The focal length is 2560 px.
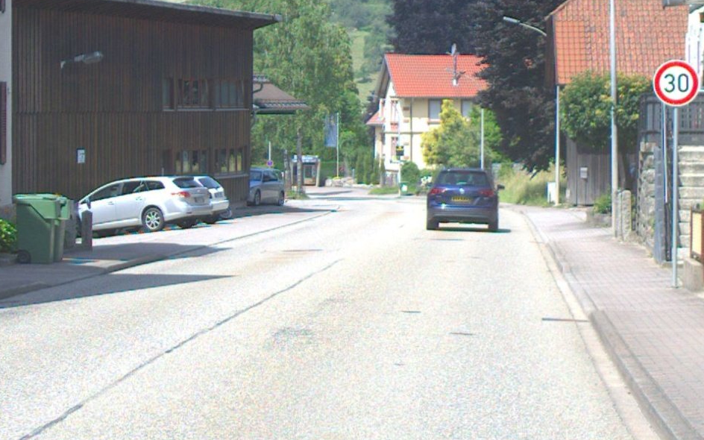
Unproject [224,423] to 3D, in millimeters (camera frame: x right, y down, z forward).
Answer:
(-771, 1233, 15525)

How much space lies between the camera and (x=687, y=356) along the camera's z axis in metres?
20.6

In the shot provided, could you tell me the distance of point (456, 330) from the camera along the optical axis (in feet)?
83.7

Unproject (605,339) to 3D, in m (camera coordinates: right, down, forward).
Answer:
(2.45, 1.15, 24.83)

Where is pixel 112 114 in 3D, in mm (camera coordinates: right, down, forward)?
(-7343, -3218, 78243)

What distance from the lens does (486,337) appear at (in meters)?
24.3

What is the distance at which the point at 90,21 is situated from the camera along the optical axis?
7591 cm

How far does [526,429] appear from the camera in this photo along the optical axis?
621 inches

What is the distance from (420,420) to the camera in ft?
52.9

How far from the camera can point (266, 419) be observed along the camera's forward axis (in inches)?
625

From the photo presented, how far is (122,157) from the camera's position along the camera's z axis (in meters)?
79.0

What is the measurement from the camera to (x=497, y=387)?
61.6ft
